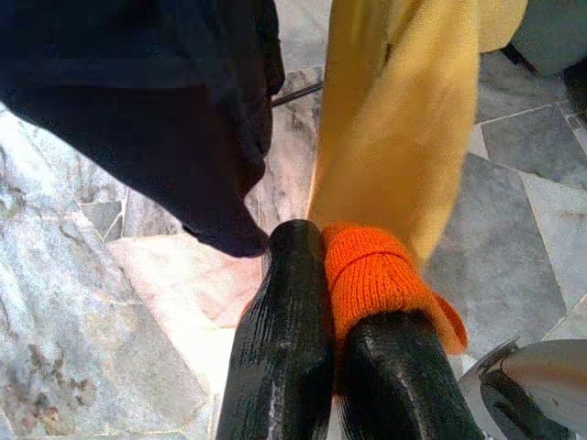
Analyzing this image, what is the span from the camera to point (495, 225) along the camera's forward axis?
0.82m

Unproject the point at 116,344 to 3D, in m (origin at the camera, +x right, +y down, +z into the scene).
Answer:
(-0.354, 0.245, 0.734)

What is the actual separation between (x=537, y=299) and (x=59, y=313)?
98.3cm

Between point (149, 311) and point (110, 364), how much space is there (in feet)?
0.39

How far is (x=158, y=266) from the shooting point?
0.79 meters

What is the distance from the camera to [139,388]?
70.5 cm

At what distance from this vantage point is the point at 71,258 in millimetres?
801

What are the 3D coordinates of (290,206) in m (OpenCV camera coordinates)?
(-0.012, -0.030, 0.837)

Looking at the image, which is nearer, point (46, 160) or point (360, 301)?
point (360, 301)

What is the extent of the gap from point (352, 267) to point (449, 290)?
785 millimetres

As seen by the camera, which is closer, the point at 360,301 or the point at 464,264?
the point at 360,301

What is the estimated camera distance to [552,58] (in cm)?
87.8

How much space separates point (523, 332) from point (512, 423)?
53.6cm

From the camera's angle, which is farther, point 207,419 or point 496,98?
point 496,98

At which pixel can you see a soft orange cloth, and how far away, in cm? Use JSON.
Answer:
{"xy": [371, 275], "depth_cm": 6.3}

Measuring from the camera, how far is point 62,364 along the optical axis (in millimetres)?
721

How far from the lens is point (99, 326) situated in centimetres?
74.7

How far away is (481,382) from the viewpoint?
32.7 cm
